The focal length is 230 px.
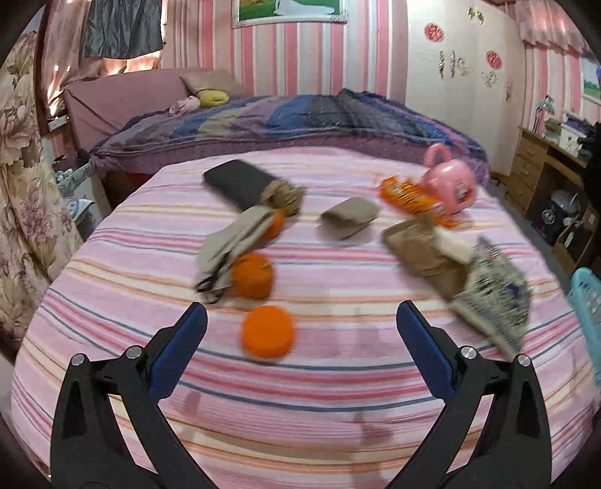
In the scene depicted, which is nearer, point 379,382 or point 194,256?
point 379,382

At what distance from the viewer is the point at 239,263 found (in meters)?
0.183

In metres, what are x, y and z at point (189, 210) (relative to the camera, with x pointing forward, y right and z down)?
(0.299, -0.156, -0.041)

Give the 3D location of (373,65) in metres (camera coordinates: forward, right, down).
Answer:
(2.008, 0.840, -1.985)

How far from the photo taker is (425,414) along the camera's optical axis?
104mm

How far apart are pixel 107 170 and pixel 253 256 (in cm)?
131.6

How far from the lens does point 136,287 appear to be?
19.0 centimetres

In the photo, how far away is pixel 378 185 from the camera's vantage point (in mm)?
340

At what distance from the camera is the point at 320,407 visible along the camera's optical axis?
11.8 centimetres

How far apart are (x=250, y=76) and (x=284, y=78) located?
1.379 ft

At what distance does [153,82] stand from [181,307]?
2.201 meters

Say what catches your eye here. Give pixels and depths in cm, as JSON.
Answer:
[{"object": "beige sock", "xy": [237, 237], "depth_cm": 19.3}, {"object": "orange wrapper", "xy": [409, 199], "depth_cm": 28.5}, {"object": "black pouch", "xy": [237, 181], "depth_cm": 33.1}, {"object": "pink toy bag", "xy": [451, 181], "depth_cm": 25.9}, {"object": "striped bed", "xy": [338, 406], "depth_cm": 11.8}, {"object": "mandarin", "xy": [251, 275], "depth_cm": 18.1}]

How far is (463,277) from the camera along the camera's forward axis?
0.189m

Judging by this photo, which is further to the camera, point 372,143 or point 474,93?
point 474,93

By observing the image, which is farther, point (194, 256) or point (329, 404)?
point (194, 256)

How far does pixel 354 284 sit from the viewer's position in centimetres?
20.1

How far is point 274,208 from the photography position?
0.878ft

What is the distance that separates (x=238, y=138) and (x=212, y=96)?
1.148 metres
